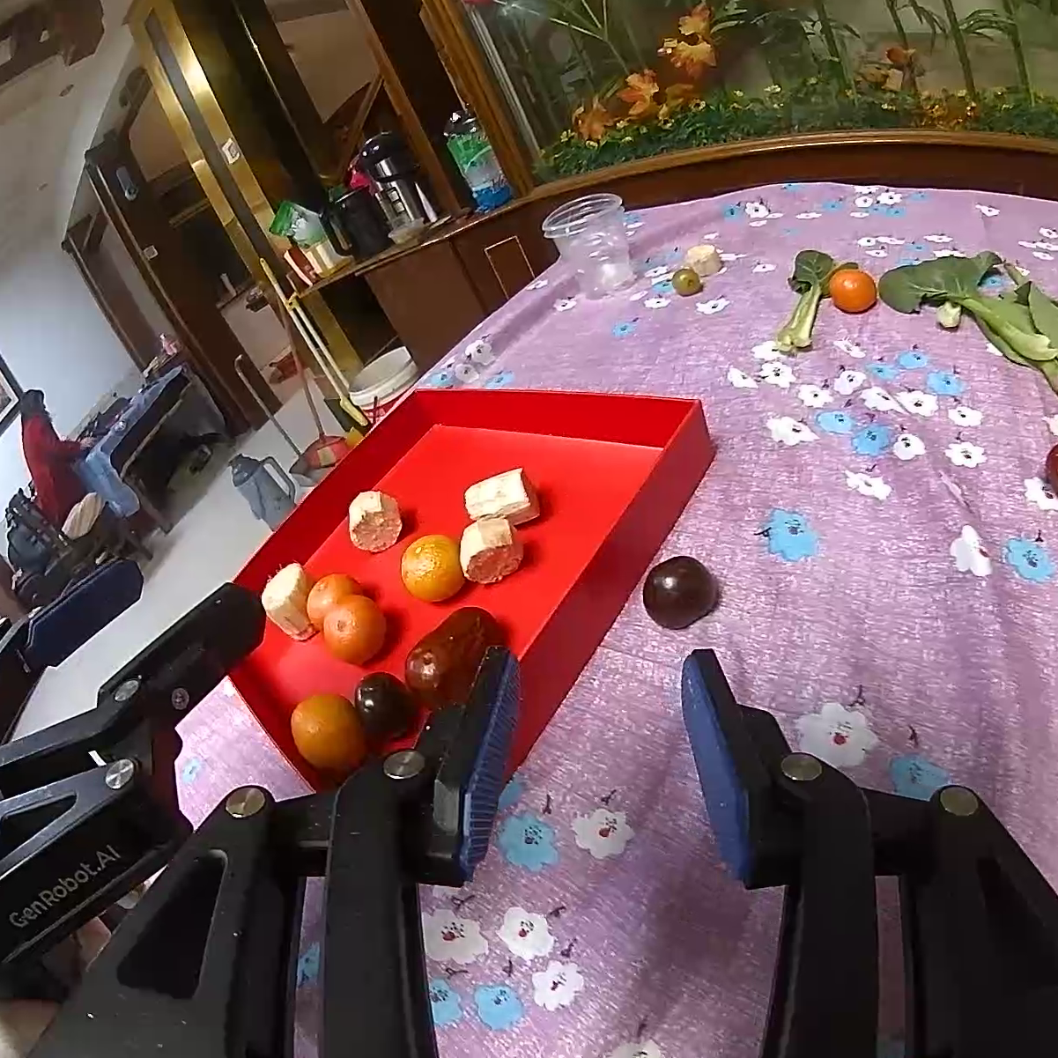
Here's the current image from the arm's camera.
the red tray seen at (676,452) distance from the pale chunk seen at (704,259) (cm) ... 28.0
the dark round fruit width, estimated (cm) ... 2.9
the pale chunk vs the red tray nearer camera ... red tray
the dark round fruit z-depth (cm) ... 19.8
